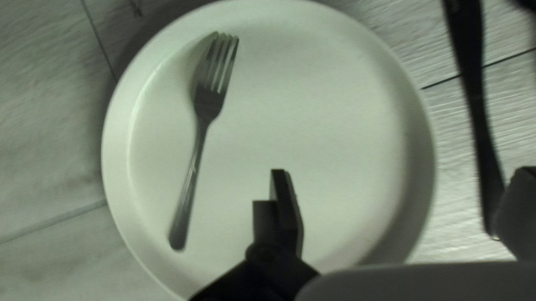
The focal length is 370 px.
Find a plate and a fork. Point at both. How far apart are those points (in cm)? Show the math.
Plate: pixel (332, 110), depth ~ 27.8 cm
Fork: pixel (199, 144), depth ~ 30.0 cm
Difference across the image ~ 10.5 cm
Depth difference = 30.0 - 27.8 = 2.2 cm
Straight-line distance = sqrt(difference across the image**2 + depth difference**2) = sqrt(10.5**2 + 2.2**2) = 10.7 cm
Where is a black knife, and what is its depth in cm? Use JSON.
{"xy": [472, 104], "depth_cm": 26.1}
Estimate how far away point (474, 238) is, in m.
0.284
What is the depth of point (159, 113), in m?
0.299
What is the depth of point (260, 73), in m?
0.279
